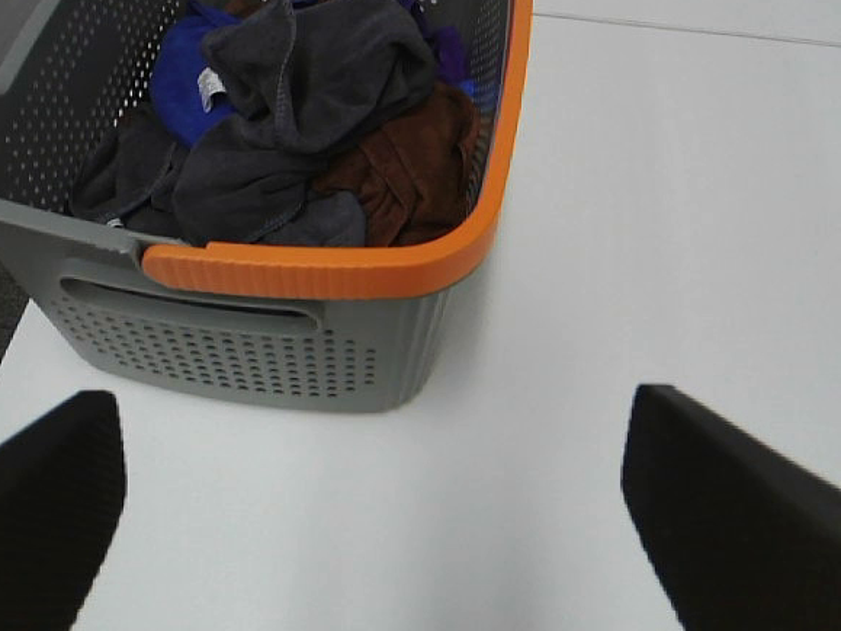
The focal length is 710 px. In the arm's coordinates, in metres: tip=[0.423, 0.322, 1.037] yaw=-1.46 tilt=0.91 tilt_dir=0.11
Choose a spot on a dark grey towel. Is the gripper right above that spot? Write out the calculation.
Dark grey towel: pixel (320, 71)
Spot straight below the gripper: (361, 614)
Error right in the image ~ -0.031 m
Error up in the image ~ 0.302 m
Image right, in the arm's axes = (cos(yaw), sin(yaw)) = (cos(-1.46), sin(-1.46)) = (0.111, -0.994)
Image up, in the arm's axes = (-sin(yaw), cos(yaw)) = (0.994, 0.111)
Move = error right * image right + error up * image up = -0.031 * (0.111, -0.994) + 0.302 * (0.994, 0.111) = (0.297, 0.064) m
New position = tip + move = (0.423, 0.322) + (0.297, 0.064) = (0.720, 0.386) m
Distance to move = sqrt(0.297**2 + 0.064**2) = 0.304 m
Lined up (within 0.02 m)? 0.304 >= 0.02, so no
